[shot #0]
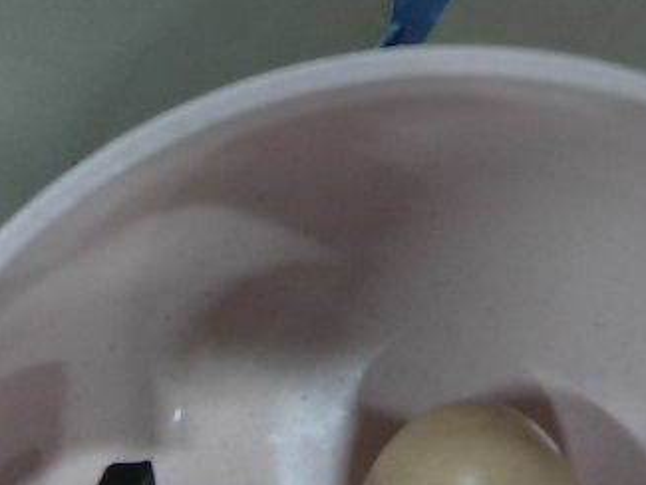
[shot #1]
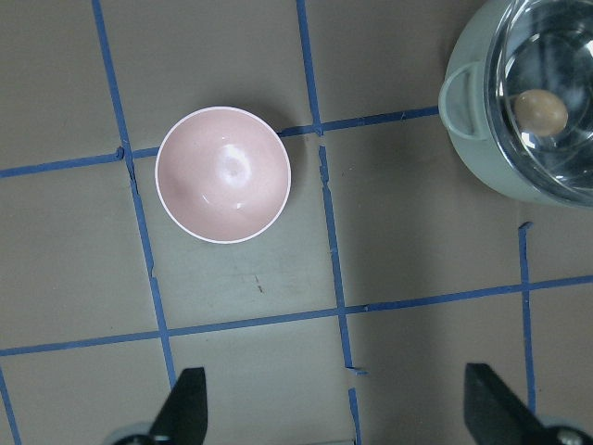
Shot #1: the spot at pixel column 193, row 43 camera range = 0.507 m
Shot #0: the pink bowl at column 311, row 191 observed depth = 0.151 m
